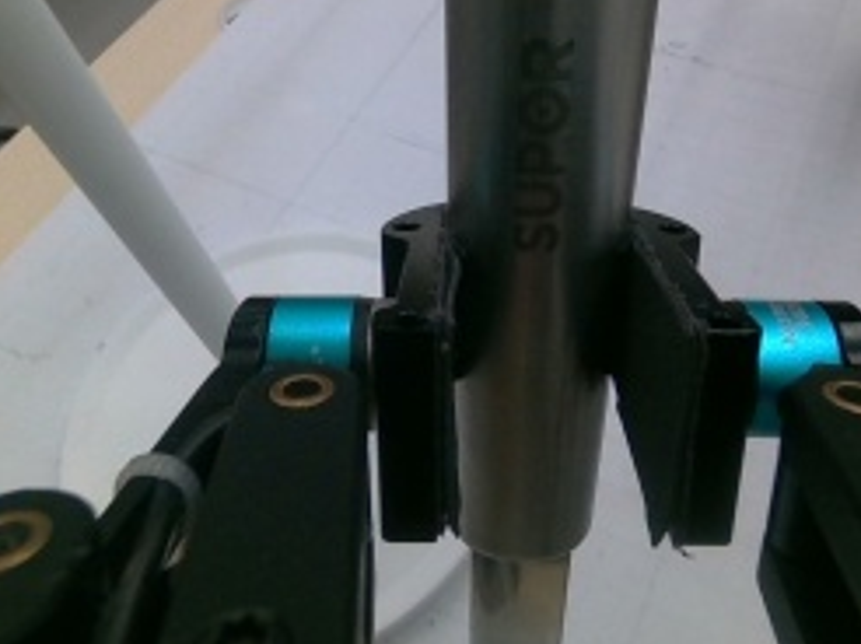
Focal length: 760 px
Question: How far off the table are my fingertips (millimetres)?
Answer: 242mm

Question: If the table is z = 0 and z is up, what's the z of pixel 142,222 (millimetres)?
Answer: 172mm

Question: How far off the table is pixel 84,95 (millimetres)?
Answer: 217mm

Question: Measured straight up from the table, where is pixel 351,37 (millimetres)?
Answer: 0mm

